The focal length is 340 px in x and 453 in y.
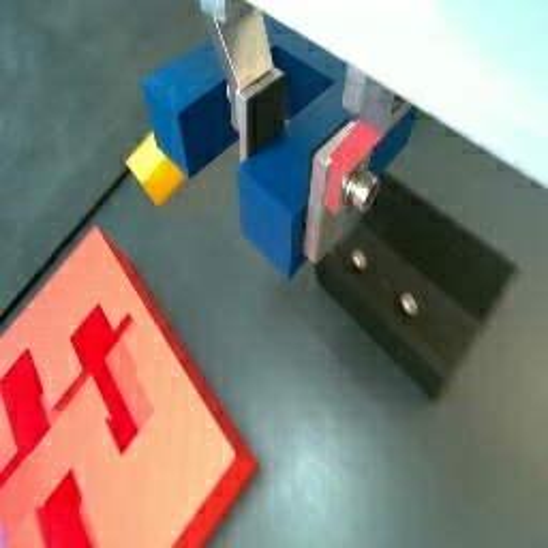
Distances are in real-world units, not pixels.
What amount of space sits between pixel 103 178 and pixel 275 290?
25.9 cm

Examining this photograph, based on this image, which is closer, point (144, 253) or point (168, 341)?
point (168, 341)

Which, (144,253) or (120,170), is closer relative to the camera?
(144,253)

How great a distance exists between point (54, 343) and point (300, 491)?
0.764 feet

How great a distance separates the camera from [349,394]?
0.872 feet

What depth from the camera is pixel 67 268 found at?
0.325 m

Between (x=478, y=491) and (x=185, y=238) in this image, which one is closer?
(x=478, y=491)

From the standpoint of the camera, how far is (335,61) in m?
0.186

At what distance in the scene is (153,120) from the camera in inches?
7.30

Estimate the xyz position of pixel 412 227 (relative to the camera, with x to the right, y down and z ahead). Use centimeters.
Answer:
(11.9, -3.0, 27.5)

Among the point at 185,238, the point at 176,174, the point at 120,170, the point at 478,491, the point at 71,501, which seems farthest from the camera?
the point at 120,170

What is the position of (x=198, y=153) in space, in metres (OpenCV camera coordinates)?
(-0.038, -0.050, 0.182)

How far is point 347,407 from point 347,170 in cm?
18.7

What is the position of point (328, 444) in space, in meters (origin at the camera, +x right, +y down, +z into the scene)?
(0.047, 0.097, 0.257)

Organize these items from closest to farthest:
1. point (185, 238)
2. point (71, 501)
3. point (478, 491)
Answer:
point (478, 491) → point (71, 501) → point (185, 238)

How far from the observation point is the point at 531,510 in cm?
21.2

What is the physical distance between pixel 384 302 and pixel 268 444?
12.8cm

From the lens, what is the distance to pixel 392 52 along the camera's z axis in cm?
6.8

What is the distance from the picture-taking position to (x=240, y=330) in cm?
31.2

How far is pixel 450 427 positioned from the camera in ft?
0.784

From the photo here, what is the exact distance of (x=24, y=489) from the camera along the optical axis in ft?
0.871

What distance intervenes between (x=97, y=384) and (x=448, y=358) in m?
0.284

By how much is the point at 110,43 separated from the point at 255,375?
354mm
